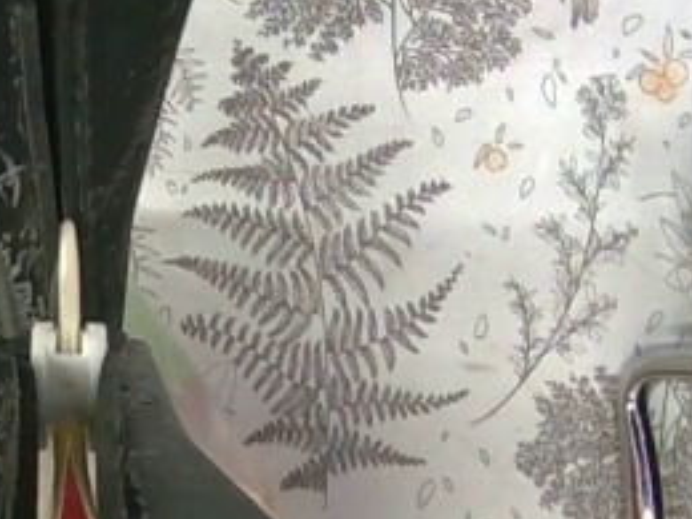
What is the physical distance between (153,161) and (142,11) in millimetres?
276

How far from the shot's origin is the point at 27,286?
0.472 feet

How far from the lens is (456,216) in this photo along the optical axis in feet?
1.378

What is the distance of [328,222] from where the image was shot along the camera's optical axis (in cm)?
41.1

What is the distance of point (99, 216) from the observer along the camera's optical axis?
0.474 ft

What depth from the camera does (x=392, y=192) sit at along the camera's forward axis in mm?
417

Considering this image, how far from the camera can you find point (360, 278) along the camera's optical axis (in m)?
0.411

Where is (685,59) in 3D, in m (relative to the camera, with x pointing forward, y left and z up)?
(0.442, -0.116, 0.071)

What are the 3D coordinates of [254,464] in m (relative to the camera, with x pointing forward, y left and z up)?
(0.398, 0.032, -0.070)

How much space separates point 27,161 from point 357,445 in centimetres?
28.6

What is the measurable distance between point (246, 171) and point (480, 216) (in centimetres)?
8.3

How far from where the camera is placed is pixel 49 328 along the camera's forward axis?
13.8cm

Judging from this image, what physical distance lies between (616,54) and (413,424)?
15.0 centimetres

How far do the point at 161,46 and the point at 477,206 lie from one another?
294 millimetres

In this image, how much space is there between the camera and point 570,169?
430 mm

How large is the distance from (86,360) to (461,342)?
0.969 ft

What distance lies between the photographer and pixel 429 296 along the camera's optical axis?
415mm

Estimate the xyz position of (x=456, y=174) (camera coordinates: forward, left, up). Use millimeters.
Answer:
(422, -36, 30)
